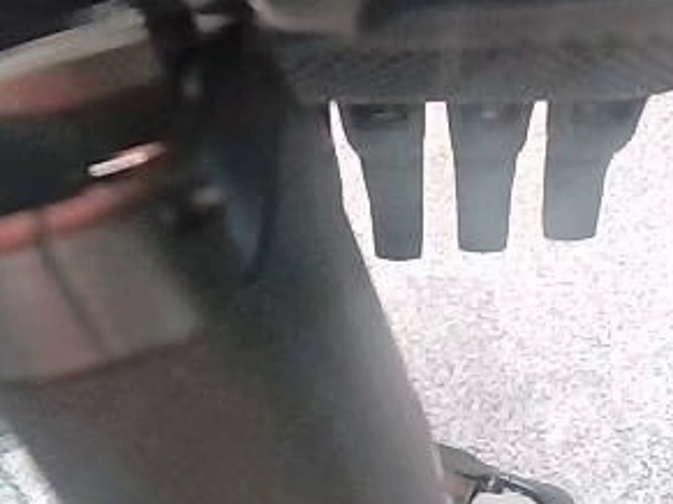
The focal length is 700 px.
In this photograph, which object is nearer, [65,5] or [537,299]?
[65,5]

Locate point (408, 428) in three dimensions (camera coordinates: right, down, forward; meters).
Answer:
(0.008, 0.019, 0.073)

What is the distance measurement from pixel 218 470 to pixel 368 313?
0.020 m

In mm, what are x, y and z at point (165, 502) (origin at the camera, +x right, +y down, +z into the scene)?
(-15, 23, 64)

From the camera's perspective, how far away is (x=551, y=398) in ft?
1.835

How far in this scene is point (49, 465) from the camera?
0.065m

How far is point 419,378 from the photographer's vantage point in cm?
58.4

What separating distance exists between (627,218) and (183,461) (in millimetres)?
587

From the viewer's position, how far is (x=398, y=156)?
117 millimetres

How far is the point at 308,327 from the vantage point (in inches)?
2.44

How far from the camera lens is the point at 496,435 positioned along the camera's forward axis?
1.838 ft

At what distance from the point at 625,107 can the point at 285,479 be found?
0.071 meters

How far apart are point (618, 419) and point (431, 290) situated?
0.629ft

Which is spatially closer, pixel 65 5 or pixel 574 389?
pixel 65 5

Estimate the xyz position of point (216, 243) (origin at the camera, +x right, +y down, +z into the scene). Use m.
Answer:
(-0.009, -0.001, 0.056)

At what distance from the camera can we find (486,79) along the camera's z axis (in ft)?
0.212

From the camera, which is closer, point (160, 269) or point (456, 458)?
point (160, 269)

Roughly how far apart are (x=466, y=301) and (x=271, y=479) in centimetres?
54.1

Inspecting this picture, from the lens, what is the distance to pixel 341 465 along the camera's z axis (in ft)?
0.215

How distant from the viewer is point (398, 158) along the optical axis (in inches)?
4.62

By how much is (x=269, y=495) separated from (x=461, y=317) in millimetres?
538
